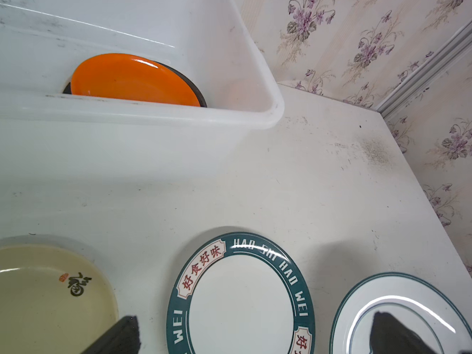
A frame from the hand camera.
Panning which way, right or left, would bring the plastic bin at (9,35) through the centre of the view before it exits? Left
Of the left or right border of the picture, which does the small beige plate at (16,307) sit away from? Right
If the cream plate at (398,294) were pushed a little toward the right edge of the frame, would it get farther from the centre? Yes
